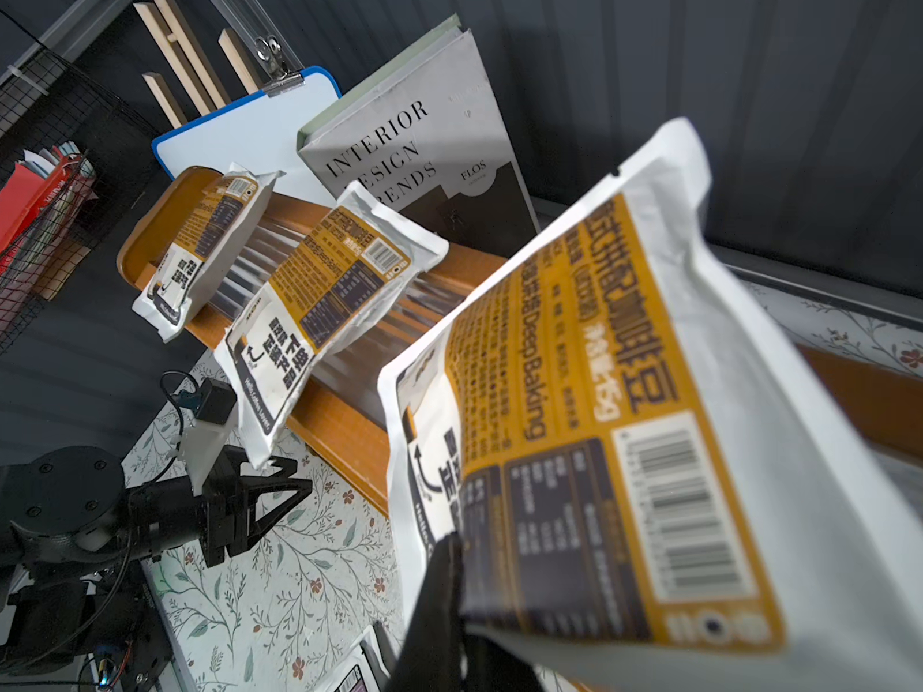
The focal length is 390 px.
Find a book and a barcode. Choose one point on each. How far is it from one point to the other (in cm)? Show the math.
Book: pixel (413, 135), depth ≈ 34.4 cm
Barcode: pixel (686, 527), depth ≈ 5.6 cm
Offset in the image plane ≈ 21.0 cm
Depth offset = 34.4 - 5.6 = 28.8 cm
Distance = √(offset in the image plane² + depth offset²) = √(21.0² + 28.8²) = 35.6 cm
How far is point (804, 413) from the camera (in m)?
0.061
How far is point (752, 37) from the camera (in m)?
0.281
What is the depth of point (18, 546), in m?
0.252
